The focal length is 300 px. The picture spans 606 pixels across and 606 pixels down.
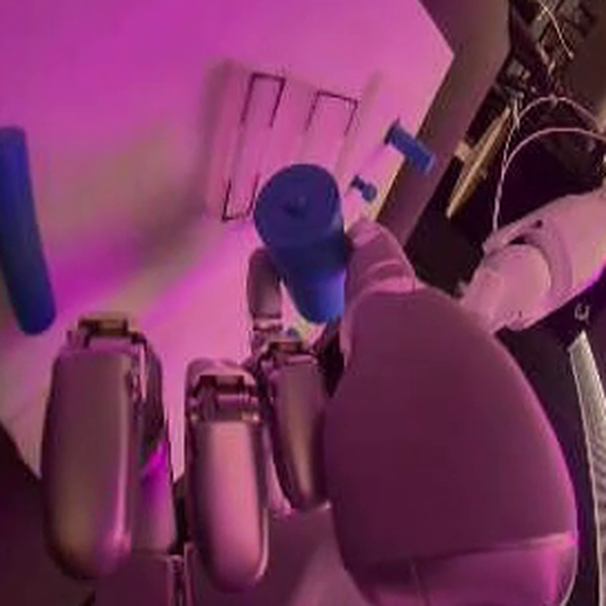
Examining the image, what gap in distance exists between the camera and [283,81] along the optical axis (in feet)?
0.365

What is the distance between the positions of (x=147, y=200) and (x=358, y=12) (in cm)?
13.1

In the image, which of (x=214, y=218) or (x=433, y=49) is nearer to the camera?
(x=214, y=218)

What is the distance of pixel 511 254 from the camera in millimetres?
305

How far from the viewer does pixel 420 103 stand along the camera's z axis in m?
0.266

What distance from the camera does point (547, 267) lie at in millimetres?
292

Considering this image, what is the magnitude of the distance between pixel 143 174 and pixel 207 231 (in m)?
0.049

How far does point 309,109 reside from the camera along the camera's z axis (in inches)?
5.20

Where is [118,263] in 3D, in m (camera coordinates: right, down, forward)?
(-0.076, -0.014, 0.111)

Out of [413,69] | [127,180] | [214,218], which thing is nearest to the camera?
[127,180]

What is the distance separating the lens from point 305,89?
122mm

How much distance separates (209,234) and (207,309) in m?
0.048

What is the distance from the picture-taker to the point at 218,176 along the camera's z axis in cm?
13.3

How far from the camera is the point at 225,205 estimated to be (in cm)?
13.5

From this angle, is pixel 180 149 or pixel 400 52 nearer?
pixel 180 149

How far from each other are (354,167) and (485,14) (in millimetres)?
261

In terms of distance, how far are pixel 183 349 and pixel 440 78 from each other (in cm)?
32.4

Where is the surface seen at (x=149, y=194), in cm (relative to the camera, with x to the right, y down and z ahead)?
(-6.1, -3.5, 10.8)

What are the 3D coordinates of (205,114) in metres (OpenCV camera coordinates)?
(-0.040, -0.060, 0.108)

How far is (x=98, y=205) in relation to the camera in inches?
3.60

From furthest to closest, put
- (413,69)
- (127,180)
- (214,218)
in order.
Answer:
1. (413,69)
2. (214,218)
3. (127,180)

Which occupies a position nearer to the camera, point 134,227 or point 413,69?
point 134,227

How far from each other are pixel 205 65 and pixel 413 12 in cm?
16.1
